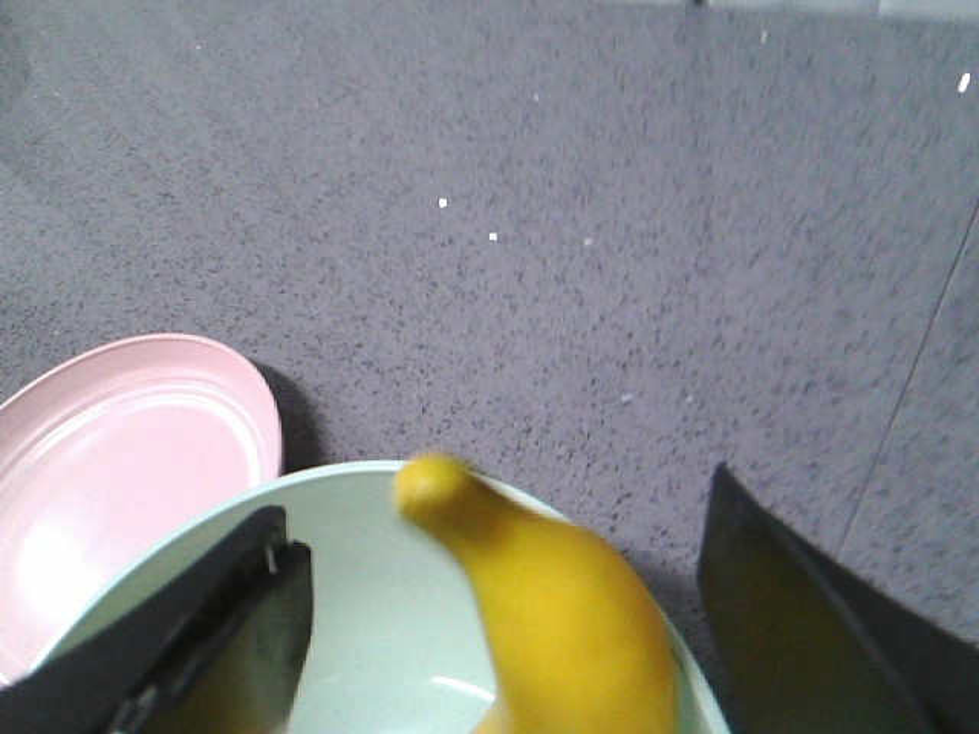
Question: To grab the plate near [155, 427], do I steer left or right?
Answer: left

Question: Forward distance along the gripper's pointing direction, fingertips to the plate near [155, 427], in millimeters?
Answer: 242

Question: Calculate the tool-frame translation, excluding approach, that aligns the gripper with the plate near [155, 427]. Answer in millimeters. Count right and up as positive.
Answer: (-169, -98)

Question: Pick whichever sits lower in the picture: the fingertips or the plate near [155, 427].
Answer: the fingertips

